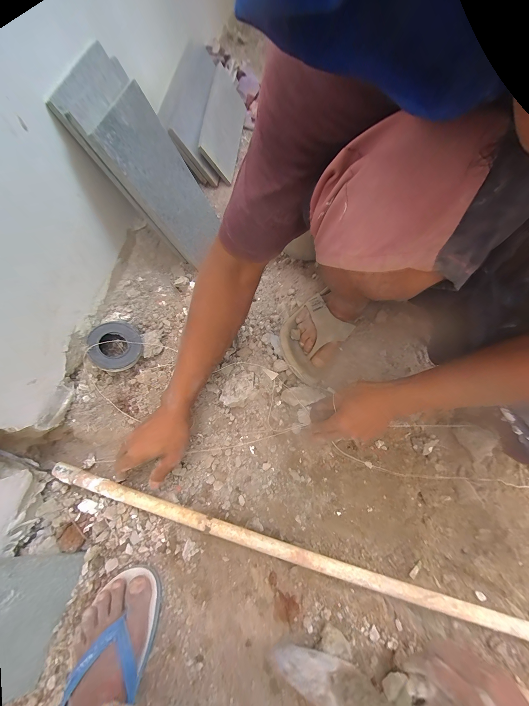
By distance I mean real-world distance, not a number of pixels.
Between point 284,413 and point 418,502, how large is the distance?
11.21 inches

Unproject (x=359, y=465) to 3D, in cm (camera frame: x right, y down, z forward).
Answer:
(17.6, 20.8, 45.2)

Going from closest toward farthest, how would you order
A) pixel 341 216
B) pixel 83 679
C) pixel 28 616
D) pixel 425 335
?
pixel 341 216
pixel 83 679
pixel 28 616
pixel 425 335

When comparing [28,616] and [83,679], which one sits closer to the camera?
[83,679]

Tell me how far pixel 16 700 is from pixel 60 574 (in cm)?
14.1

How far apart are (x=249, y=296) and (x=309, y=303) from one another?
0.206m

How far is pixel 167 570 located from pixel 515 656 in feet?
1.813

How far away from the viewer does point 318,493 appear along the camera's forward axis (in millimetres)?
449

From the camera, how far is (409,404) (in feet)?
1.169

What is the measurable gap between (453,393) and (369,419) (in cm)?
11.4

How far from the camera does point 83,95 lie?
353 millimetres

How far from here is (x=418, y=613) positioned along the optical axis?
0.403 meters

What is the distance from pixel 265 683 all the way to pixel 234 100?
1261mm

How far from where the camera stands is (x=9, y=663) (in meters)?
0.328

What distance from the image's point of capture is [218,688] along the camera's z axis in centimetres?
35.1

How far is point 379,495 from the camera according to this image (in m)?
0.441

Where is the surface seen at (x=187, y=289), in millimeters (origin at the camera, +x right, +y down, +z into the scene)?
(-172, -142, 547)

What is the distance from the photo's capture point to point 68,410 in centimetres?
44.2

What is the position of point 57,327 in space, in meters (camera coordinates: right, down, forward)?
(-0.333, -0.042, 0.395)

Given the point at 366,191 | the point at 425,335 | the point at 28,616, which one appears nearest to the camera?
the point at 366,191

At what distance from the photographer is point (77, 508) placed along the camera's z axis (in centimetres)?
41.3

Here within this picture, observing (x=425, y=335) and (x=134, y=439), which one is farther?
(x=425, y=335)

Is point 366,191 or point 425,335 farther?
point 425,335
